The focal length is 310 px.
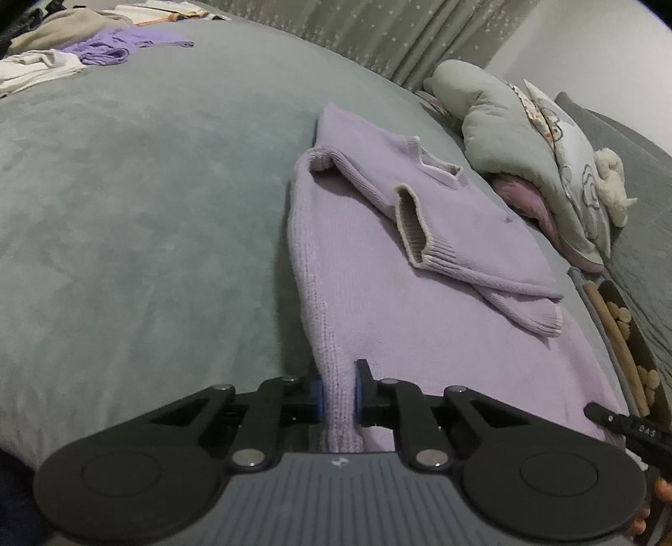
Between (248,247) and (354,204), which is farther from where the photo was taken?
(354,204)

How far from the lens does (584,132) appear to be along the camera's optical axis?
1.043m

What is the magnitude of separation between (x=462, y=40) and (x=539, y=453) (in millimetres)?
2735

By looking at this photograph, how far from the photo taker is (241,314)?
0.531ft

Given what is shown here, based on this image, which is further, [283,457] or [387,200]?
[387,200]

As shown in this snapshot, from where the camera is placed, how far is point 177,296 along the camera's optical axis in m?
0.148

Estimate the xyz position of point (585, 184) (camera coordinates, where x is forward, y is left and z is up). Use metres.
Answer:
(0.642, -0.698, 0.302)

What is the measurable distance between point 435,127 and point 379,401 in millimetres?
1039

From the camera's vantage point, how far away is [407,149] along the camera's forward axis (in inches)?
17.12

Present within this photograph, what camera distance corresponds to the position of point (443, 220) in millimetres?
297

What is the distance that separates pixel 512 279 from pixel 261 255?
26.2 centimetres

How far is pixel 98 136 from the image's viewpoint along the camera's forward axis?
181 millimetres

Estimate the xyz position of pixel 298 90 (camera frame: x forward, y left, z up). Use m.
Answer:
(0.466, 0.070, 0.352)

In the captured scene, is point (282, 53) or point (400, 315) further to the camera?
point (282, 53)

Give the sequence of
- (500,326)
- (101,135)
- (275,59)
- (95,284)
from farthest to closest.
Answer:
(275,59) → (500,326) → (101,135) → (95,284)

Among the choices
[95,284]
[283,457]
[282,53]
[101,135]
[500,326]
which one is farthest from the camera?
[282,53]

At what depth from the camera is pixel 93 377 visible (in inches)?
3.97

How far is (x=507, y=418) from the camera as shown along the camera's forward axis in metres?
0.076

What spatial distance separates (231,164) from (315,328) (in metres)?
0.172

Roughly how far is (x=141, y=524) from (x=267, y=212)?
21.4cm

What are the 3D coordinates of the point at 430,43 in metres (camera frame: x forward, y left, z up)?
(1.751, -0.699, 1.886)

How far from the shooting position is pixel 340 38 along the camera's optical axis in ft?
5.788

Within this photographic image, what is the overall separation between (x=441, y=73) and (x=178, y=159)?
4.076ft
